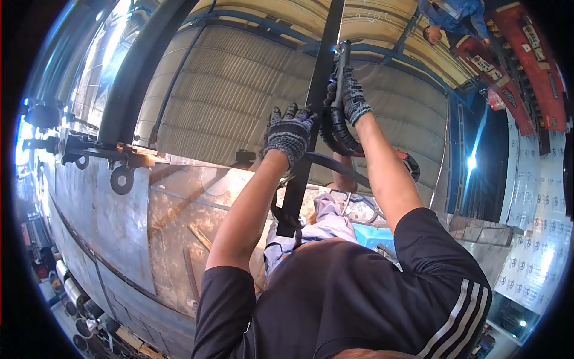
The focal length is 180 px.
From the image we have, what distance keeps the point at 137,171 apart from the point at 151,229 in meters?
0.602

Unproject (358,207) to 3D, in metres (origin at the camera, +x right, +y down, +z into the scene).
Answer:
(0.502, 0.275, 1.466)

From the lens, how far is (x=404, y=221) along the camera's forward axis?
0.270 metres

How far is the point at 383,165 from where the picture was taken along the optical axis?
1.201 feet

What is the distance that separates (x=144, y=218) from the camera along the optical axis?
132.8 cm

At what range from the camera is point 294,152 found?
0.406 metres

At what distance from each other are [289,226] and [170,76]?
2.628ft

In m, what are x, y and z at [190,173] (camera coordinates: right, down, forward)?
(-0.923, -0.008, 1.372)

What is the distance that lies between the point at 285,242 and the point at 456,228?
2.355 metres

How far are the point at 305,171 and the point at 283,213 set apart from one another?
5.17 inches

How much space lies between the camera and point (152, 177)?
1.356m

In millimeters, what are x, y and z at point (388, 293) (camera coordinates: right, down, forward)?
(107, 141, 164)

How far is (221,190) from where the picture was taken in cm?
139.0

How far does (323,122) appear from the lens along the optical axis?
574 millimetres

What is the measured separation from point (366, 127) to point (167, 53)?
819 mm

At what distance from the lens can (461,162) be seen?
139.6 cm

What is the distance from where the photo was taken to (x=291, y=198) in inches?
19.87
